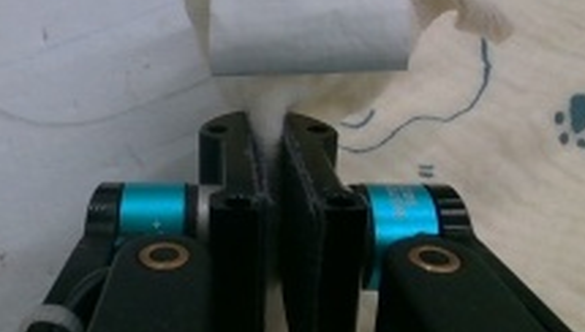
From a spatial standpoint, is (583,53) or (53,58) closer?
(53,58)

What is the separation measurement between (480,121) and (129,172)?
0.086 meters

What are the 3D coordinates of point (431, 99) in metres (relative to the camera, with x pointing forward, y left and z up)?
(0.153, -0.034, 0.017)

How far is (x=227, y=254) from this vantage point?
0.079m

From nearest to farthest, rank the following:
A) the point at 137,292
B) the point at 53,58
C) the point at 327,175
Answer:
the point at 137,292
the point at 327,175
the point at 53,58

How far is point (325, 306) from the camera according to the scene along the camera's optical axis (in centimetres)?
8.1

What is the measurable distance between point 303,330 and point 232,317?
0.035ft

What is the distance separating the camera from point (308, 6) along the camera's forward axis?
97mm

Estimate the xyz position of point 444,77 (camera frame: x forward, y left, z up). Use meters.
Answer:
(0.159, -0.038, 0.023)

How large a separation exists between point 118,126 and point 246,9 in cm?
4.6

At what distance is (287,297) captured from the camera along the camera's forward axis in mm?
93

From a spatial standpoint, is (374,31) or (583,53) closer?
(374,31)

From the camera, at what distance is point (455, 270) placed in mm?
74

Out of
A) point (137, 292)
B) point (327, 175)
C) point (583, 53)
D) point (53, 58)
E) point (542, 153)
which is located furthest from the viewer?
point (583, 53)

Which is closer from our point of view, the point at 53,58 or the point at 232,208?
the point at 232,208

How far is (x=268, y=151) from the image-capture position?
3.95 inches

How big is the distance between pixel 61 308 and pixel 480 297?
47 mm

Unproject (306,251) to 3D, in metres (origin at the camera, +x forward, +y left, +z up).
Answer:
(0.083, -0.002, -0.012)

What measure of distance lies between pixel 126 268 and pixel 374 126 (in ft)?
0.277

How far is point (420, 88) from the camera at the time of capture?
0.155 m

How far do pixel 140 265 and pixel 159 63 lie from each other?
7.9 centimetres

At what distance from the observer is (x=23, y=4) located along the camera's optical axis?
135mm

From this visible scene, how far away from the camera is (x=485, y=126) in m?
0.150
